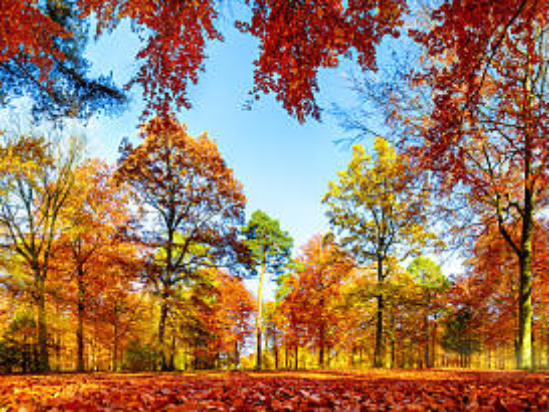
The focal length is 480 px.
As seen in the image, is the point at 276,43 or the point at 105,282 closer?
the point at 276,43

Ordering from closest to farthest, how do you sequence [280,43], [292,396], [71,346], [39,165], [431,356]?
[292,396] < [280,43] < [39,165] < [71,346] < [431,356]

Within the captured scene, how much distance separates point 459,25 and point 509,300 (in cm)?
2250

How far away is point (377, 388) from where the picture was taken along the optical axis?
4.96 metres

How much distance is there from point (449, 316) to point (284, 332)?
13.3m

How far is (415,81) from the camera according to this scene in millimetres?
7715

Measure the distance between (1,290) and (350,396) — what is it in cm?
1340

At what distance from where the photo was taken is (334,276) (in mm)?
19814

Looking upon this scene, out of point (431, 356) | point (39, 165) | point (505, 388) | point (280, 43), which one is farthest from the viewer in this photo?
point (431, 356)

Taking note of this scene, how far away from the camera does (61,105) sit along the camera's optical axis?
961cm

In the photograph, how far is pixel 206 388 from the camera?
4.61m

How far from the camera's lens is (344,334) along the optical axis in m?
22.5

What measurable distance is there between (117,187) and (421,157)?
38.9ft

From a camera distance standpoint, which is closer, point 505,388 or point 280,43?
point 505,388

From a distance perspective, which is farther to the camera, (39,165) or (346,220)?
(346,220)

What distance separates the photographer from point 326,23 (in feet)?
18.0

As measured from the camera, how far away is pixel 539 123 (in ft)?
22.7

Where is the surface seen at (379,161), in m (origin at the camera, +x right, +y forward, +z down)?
(3.91, 19.61, -1.72)

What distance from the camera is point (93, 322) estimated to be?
1774 centimetres

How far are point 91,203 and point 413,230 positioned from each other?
40.0 feet

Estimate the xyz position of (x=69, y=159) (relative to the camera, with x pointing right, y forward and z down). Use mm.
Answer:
(-7546, 16790, -1690)

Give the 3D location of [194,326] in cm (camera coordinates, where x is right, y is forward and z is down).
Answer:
(-300, 1726, 437)

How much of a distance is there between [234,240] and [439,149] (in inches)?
444
